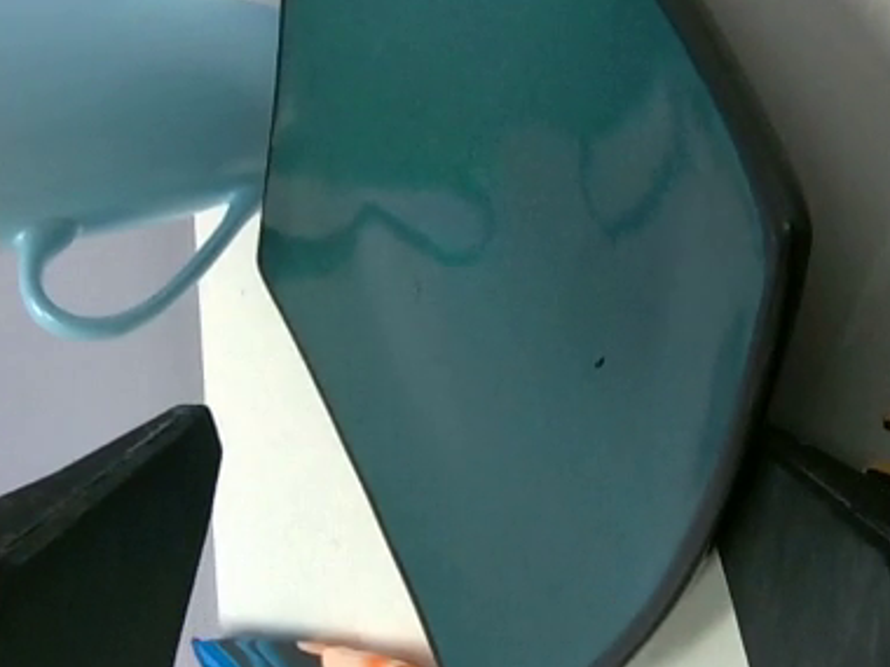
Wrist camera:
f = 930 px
(1) With the camera at the origin and axes x right, y down, z forward, what are the coordinates of the cup in meters?
Solution: (-0.104, -0.053, 0.272)
